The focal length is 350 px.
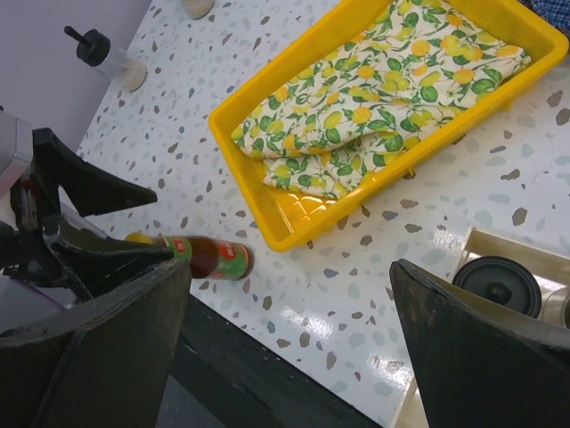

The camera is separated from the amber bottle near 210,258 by 416mm.
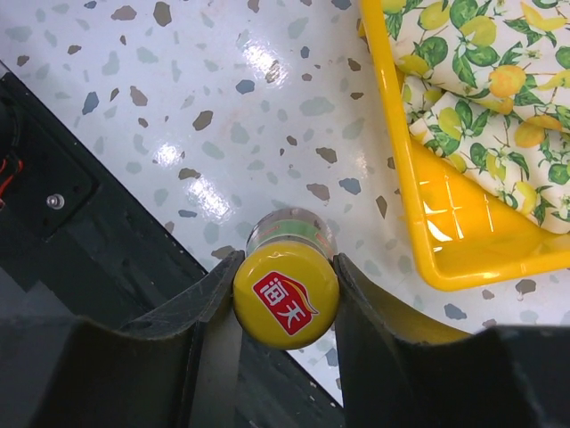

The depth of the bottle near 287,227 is 129mm.
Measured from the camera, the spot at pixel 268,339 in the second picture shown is 105mm away.
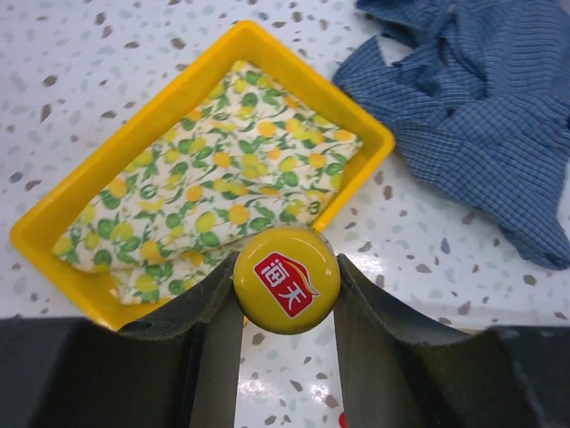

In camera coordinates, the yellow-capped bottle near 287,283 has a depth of 105mm.
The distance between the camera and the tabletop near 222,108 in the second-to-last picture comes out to 296mm.
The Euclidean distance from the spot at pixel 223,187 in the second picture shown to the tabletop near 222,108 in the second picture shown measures 67mm.
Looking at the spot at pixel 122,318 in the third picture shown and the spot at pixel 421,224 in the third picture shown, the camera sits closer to the spot at pixel 122,318 in the third picture shown.
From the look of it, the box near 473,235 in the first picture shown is 329mm from the camera.
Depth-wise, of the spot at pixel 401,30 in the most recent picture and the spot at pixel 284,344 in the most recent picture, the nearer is the spot at pixel 284,344 in the most recent picture.
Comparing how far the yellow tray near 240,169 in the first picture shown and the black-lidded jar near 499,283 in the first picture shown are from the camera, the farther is the yellow tray.
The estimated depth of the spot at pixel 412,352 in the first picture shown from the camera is 120mm.
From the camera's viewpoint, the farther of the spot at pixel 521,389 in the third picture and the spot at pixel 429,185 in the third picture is the spot at pixel 429,185 in the third picture.
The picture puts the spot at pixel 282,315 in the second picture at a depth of 104mm.
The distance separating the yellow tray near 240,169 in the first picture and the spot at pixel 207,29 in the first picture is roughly 359mm.
